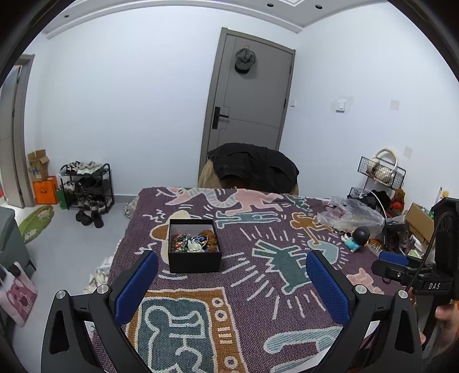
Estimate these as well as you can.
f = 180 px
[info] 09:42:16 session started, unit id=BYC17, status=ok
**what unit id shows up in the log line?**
the unit id in the log line is BYC17.

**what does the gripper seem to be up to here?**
reaching toward the bed

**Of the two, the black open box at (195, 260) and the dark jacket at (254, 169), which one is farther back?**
the dark jacket

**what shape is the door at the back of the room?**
a tall rectangle

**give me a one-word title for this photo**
bedroom

